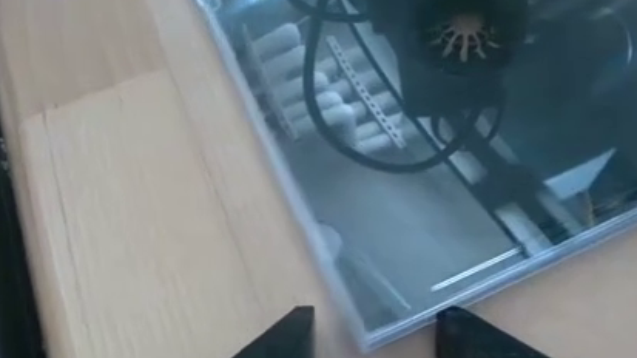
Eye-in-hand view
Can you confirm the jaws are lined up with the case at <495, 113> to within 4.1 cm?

No

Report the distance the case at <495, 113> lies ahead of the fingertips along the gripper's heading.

Approximately 0.030 m.

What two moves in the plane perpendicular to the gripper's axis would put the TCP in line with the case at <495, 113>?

Right 0.027 m and up 0.044 m.

